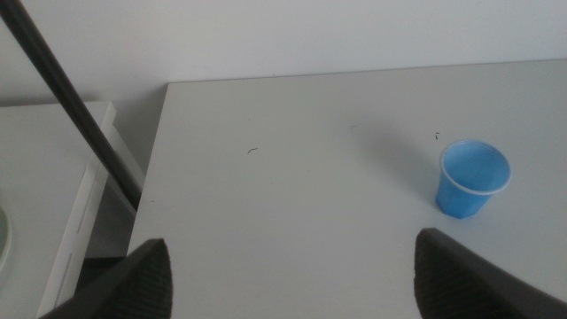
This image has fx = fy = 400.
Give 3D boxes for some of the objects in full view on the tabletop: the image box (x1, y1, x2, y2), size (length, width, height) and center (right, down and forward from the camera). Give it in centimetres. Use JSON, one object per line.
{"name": "blue plastic cup", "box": [436, 140, 511, 219], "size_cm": [6.6, 6.3, 7.3], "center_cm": [20.8, 2.8, 45.7]}

